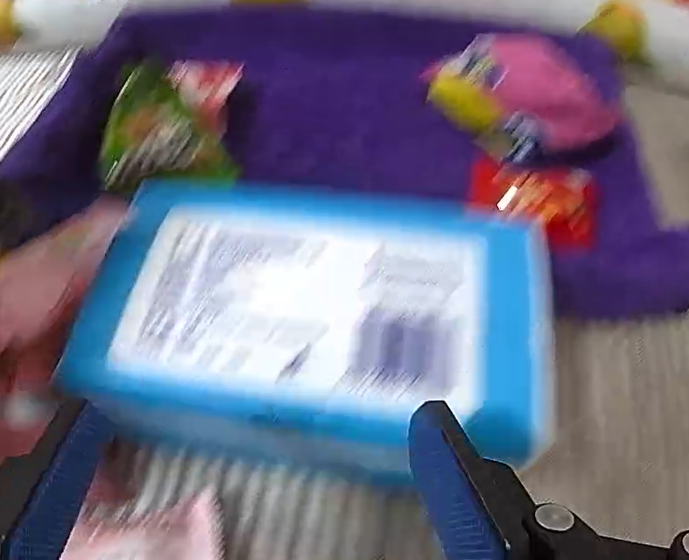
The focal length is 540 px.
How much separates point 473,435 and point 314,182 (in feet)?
0.565

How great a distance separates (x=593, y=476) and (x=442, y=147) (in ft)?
0.626

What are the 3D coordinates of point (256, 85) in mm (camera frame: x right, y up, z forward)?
(-56, 129, 337)

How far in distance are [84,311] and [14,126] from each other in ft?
0.837

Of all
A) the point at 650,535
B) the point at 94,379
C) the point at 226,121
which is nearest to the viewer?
the point at 94,379

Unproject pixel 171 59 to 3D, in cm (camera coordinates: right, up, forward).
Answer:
(-12.1, 16.0, 35.1)

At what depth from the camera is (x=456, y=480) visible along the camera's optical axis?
9.2cm

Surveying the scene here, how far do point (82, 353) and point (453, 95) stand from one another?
0.222 m

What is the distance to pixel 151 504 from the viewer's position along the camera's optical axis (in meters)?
0.185

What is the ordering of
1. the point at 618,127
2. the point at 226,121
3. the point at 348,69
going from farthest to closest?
the point at 348,69, the point at 226,121, the point at 618,127

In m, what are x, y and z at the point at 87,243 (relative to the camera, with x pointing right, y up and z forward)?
(-0.089, 0.013, 0.173)

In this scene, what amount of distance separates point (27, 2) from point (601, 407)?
0.482 metres

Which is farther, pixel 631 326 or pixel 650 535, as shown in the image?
pixel 631 326

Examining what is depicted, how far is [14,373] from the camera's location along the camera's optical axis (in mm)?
160

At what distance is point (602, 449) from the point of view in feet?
0.656

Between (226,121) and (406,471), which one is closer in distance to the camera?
(406,471)

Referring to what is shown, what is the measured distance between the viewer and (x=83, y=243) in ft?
0.565

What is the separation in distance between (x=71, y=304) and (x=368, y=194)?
0.159 meters

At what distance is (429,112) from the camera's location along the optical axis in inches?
12.47

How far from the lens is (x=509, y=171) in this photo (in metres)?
0.263

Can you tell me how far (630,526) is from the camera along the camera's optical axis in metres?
0.180

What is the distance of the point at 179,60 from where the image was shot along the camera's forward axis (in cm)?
35.2
